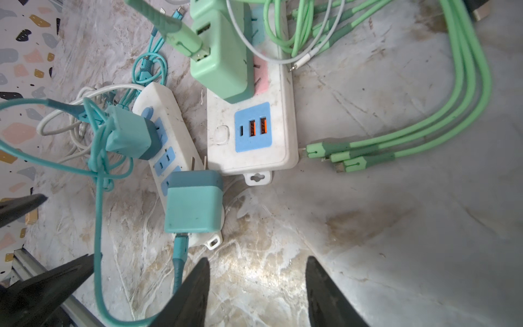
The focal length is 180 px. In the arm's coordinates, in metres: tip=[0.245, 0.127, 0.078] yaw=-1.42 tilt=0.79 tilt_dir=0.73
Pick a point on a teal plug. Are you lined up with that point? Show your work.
Teal plug: pixel (195, 191)
Where the gripper would land, going straight down: (296, 241)
Gap right in the image: about -0.065 m
Gap up in the image: about 0.036 m
Image right, in the arm's axes = (cos(yaw), sin(yaw)) = (cos(-1.42), sin(-1.42)) = (0.150, -0.989)
Image up, in the arm's axes = (-sin(yaw), cos(yaw)) = (0.989, 0.150)
Move = gap right * image right + gap up * image up = -0.065 * (0.150, -0.989) + 0.036 * (0.989, 0.150) = (0.026, 0.070) m
Goal = tip + move = (0.245, 0.127) + (0.026, 0.070) = (0.271, 0.197) m
Length of the move = sqrt(0.026^2 + 0.070^2) = 0.075 m
Lined up (within 0.02 m)? 0.075 >= 0.02, so no
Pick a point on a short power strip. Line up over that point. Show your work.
Short power strip: pixel (251, 127)
Where the gripper would land, going straight down: (296, 241)
Gap right in the image: about -0.026 m
Gap up in the image: about 0.085 m
Image right, in the arm's axes = (cos(yaw), sin(yaw)) = (cos(-1.42), sin(-1.42)) = (0.150, -0.989)
Image up, in the arm's axes = (-sin(yaw), cos(yaw)) = (0.989, 0.150)
Move = gap right * image right + gap up * image up = -0.026 * (0.150, -0.989) + 0.085 * (0.989, 0.150) = (0.080, 0.038) m
Goal = tip + move = (0.245, 0.127) + (0.080, 0.038) = (0.325, 0.165) m
Length of the move = sqrt(0.080^2 + 0.038^2) = 0.089 m
Lined up before moving (within 0.02 m)? 0.089 >= 0.02, so no
